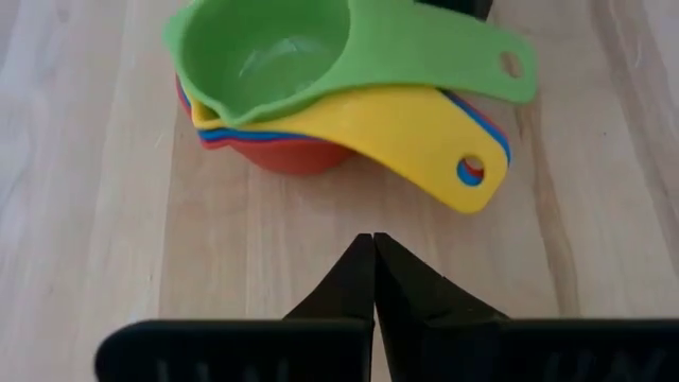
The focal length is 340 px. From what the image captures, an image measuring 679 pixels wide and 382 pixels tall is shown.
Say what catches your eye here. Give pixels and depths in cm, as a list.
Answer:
- yellow handle (440, 143): 11.7 cm
- green cup (265, 53): 15.4 cm

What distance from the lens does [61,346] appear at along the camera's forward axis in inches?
6.88

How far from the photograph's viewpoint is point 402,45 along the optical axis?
120 millimetres

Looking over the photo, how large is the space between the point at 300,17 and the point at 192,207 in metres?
0.111

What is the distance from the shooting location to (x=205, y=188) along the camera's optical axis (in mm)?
187

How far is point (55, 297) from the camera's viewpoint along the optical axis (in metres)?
0.184

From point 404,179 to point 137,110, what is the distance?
16.9cm

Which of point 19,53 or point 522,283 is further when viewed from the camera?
point 19,53

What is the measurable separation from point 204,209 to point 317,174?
0.211 feet

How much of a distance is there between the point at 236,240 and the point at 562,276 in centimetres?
15.2

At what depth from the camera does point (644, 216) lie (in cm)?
14.6

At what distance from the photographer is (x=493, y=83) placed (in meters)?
0.119

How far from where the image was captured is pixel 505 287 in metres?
0.148

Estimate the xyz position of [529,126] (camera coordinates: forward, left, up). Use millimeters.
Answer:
(166, -91, 33)

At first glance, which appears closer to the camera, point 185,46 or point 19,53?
point 185,46

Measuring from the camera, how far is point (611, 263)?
0.470 feet

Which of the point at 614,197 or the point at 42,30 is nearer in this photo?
the point at 614,197

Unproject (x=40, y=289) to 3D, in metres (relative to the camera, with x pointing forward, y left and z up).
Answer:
(0.187, 0.166, -0.052)
